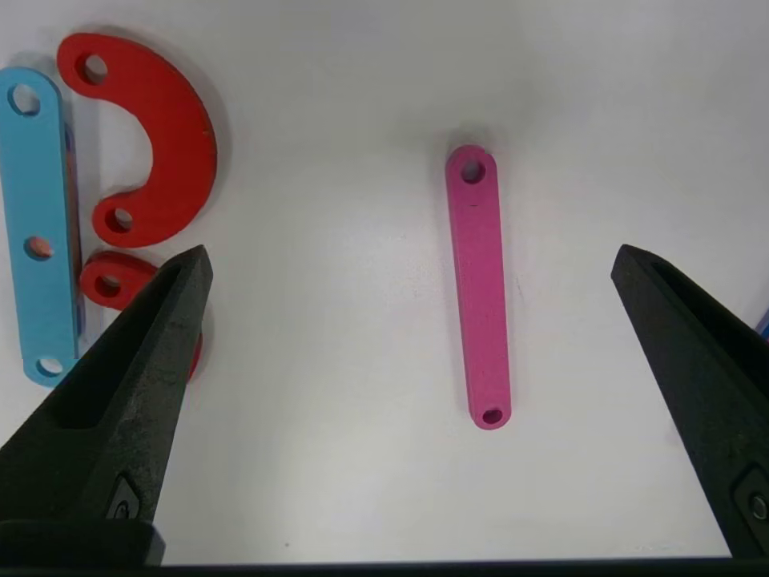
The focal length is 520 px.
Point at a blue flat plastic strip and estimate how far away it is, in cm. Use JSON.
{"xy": [36, 224], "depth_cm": 18.0}
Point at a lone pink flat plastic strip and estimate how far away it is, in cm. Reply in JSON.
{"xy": [480, 288], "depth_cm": 20.9}
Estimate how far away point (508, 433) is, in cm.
24.8
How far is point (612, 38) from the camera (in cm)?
17.9
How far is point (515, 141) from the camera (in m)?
0.192
